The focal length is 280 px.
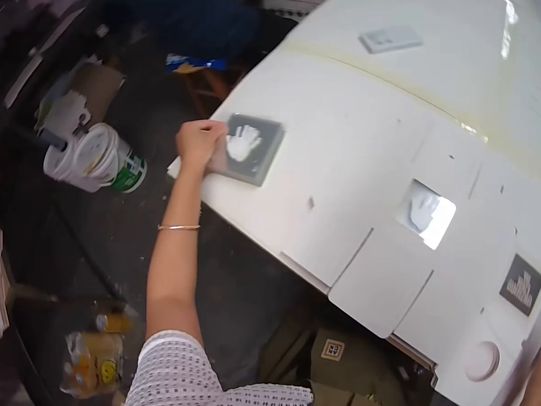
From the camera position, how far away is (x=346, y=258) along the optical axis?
39.6 centimetres

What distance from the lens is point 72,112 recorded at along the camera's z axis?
1.67 m

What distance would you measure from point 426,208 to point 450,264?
0.10m

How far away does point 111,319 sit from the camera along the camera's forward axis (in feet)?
3.97

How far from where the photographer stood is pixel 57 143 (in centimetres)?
128.4

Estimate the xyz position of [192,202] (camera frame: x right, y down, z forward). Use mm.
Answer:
(-122, -2, 428)

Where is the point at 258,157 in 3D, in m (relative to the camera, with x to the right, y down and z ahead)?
(-0.020, -0.078, 0.476)

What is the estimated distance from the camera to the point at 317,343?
441 mm

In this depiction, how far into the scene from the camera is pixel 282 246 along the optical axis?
435 mm

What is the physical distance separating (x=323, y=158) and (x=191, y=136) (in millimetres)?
228

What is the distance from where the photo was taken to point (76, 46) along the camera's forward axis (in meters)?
1.55

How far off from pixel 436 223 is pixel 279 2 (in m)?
0.98

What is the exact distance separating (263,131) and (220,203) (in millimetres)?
149

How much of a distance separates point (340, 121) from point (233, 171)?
214 millimetres

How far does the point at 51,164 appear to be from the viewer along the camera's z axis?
130.9 centimetres

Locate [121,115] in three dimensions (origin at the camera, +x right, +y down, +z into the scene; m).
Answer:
(-1.093, -0.661, 1.800)

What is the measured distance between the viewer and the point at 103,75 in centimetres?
181.2

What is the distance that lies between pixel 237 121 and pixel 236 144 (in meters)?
0.05
